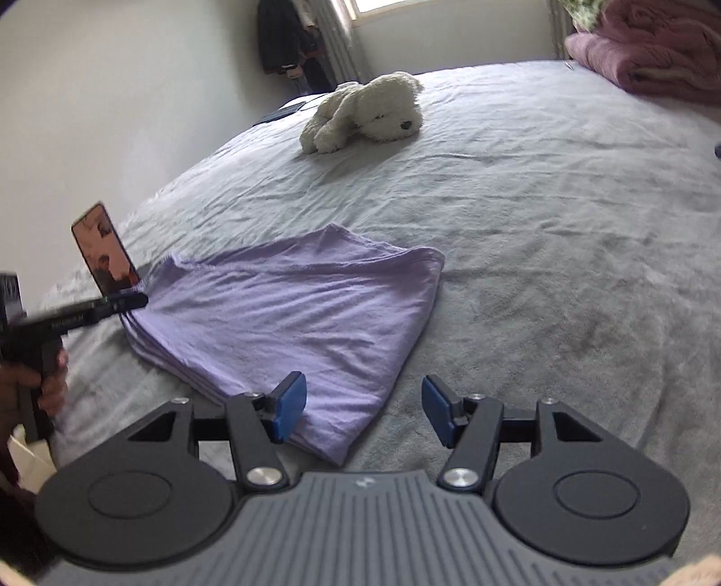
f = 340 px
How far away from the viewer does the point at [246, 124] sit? 205.1 cm.
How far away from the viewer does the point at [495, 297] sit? 20.7 cm.
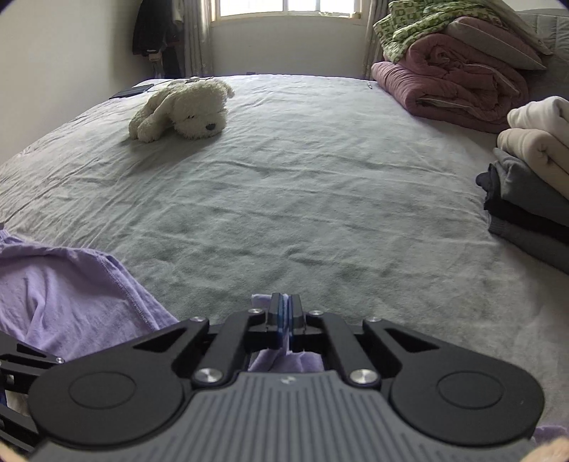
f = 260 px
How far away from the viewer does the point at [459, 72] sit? 59.0 cm.
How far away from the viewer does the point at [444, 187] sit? 35.7 cm.
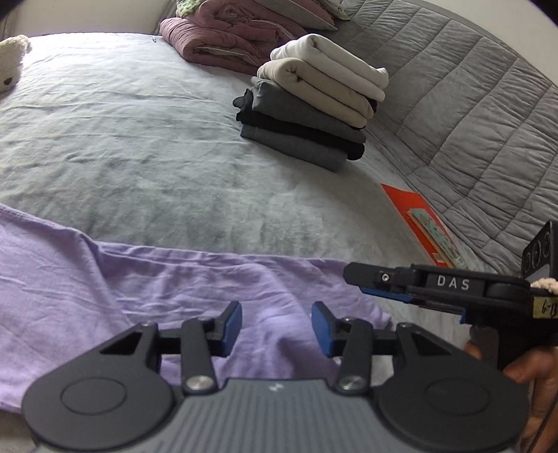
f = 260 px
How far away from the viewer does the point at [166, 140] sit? 30.6 cm.
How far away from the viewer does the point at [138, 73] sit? 45.2 cm.
